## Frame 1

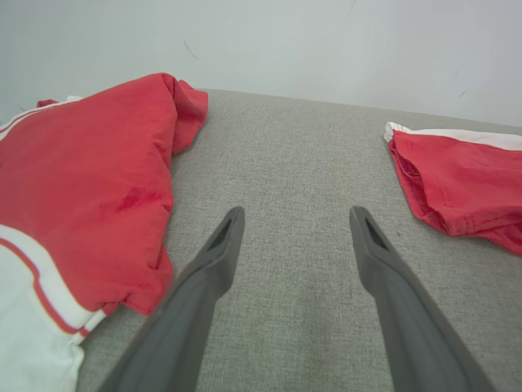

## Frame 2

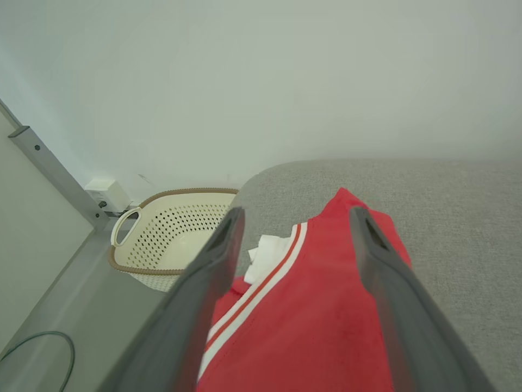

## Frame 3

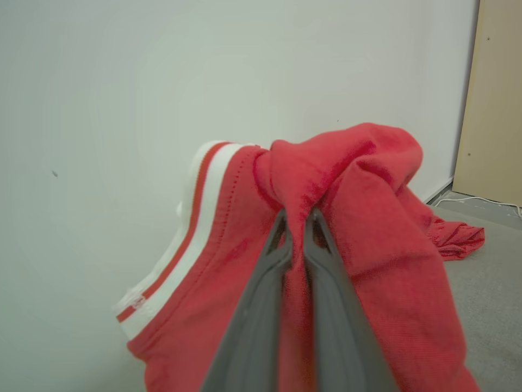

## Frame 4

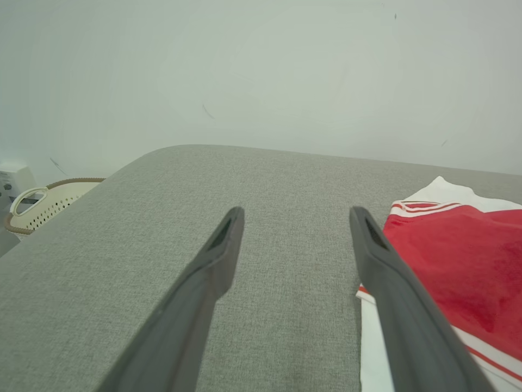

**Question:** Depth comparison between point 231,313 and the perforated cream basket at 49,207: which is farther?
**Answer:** The perforated cream basket at 49,207 lies farther out.

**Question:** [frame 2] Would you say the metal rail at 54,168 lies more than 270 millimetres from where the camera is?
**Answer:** yes

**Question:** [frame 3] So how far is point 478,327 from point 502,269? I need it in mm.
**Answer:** About 161 millimetres, straight-line.

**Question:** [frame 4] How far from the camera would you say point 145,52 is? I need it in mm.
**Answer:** Roughly 569 millimetres.

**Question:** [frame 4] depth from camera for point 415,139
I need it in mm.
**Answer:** I'd say 553 millimetres.

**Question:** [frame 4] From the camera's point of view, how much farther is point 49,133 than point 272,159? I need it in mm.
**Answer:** Roughly 295 millimetres farther from the camera.

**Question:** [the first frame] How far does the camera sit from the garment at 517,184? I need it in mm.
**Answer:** Its depth is about 163 millimetres.

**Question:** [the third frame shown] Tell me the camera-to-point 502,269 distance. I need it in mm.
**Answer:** I'd estimate 395 millimetres.

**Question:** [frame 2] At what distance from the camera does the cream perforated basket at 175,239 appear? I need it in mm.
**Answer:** It's about 697 millimetres away.

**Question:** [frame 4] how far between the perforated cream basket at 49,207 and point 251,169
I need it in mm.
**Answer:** It's about 648 millimetres.

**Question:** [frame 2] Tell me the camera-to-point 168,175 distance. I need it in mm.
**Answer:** Point 168,175 sits about 599 millimetres away.

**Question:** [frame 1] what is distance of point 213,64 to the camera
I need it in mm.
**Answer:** Roughly 520 millimetres from the viewpoint.

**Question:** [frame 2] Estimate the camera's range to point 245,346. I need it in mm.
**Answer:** It's about 137 millimetres away.

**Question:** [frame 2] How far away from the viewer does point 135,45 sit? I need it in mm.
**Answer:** It's about 424 millimetres away.

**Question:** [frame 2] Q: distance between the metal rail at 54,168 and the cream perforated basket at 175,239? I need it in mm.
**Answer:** Around 314 millimetres.

